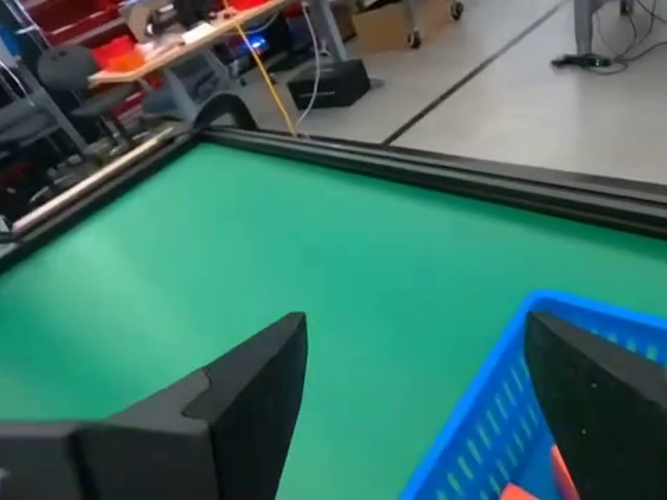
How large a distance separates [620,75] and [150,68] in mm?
2291

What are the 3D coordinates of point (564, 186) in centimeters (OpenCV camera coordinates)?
(15.6, -4.3, 29.0)

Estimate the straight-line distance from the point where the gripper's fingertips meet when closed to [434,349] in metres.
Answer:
0.149

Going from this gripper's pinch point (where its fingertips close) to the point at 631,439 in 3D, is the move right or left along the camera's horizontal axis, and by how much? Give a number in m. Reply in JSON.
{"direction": "right", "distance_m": 0.025}

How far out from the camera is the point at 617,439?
2.61 inches

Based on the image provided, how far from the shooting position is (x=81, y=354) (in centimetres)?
38.1

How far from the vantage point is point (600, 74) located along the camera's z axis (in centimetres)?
213.4

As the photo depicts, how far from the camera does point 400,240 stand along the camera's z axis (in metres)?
0.335

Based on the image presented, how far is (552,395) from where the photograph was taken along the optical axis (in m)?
0.087

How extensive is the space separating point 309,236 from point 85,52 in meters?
3.525

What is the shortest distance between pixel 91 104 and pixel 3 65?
2.761 feet

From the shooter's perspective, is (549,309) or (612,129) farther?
(612,129)

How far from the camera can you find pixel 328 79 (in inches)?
122.13

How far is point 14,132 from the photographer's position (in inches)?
137.26

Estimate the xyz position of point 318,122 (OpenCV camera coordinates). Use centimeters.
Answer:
(-9.2, -85.1, 302.2)

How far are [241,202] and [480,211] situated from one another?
267 millimetres

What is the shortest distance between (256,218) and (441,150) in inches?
72.49

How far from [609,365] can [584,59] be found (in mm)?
2736

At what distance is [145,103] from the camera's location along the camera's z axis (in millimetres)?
3348

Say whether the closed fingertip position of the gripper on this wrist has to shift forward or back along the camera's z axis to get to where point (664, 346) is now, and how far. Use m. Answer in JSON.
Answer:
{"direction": "forward", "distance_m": 0.043}

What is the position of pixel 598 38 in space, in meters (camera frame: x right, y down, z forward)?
(1.494, -1.199, 2.402)

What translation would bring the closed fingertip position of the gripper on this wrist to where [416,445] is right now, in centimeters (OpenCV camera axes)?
(2.0, 7.4, 10.2)

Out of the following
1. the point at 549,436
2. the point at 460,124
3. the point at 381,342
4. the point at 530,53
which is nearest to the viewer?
the point at 549,436

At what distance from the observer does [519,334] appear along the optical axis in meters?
0.171

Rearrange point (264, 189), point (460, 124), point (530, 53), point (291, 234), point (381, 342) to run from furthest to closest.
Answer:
point (530, 53), point (460, 124), point (264, 189), point (291, 234), point (381, 342)

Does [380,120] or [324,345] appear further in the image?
[380,120]

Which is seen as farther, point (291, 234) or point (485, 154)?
point (485, 154)
